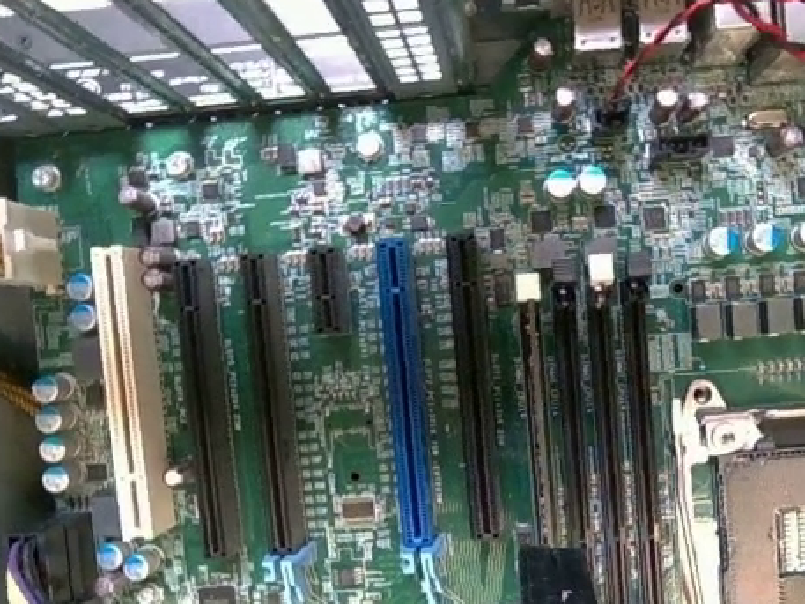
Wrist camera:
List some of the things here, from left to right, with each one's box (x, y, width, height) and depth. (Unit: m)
1. silver capacitor: [32, 372, 46, 33], 0.207 m
2. white pci slot: [90, 247, 86, 292], 0.199 m
3. silver capacitor: [118, 185, 39, 30], 0.199 m
4. black memory slot: [174, 261, 67, 297], 0.205 m
5. black memory slot: [241, 254, 67, 297], 0.201 m
6. black expansion slot: [308, 247, 44, 88], 0.200 m
7. blue expansion slot: [375, 238, 62, 311], 0.203 m
8. black memory slot: [446, 232, 56, 307], 0.201 m
9. black memory slot: [518, 299, 47, 247], 0.206 m
10. silver capacitor: [551, 86, 27, 39], 0.195 m
11. black memory slot: [553, 282, 39, 267], 0.209 m
12. black memory slot: [587, 289, 44, 315], 0.202 m
13. silver capacitor: [648, 88, 32, 39], 0.194 m
14. silver capacitor: [764, 125, 41, 32], 0.194 m

